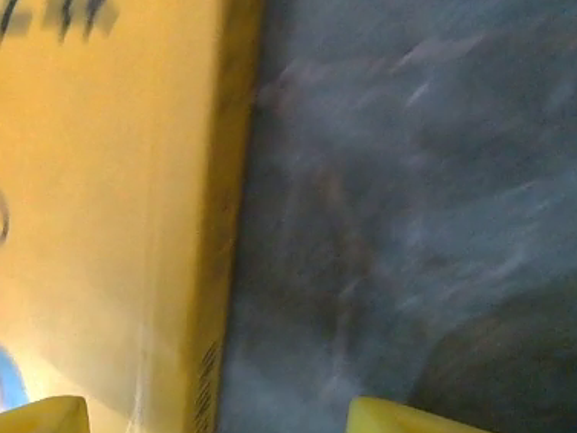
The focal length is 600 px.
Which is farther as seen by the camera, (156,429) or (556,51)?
(156,429)

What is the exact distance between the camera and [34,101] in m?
0.088

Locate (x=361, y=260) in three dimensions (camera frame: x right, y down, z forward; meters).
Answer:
(0.011, 0.007, 0.091)

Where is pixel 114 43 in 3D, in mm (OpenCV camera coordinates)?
(-24, -24, 81)

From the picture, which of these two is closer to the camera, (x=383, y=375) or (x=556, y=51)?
(x=556, y=51)

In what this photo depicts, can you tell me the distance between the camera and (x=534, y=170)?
7.9 cm

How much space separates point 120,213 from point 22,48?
0.095 feet

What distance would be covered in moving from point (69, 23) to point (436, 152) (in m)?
0.054

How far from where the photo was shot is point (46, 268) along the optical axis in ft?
0.321

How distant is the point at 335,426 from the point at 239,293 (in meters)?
0.027

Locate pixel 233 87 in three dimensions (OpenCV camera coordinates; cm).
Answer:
(-0.8, -1.8, 8.3)

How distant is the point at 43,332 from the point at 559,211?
8.4cm

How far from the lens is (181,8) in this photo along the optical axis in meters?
0.076

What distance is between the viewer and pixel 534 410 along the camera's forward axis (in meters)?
0.089

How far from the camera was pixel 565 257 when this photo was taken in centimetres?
8.1

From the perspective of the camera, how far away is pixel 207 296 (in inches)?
3.70

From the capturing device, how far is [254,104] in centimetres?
8.9

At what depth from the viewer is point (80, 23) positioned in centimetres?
8.1

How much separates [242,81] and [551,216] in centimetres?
4.4

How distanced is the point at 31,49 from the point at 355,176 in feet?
0.169
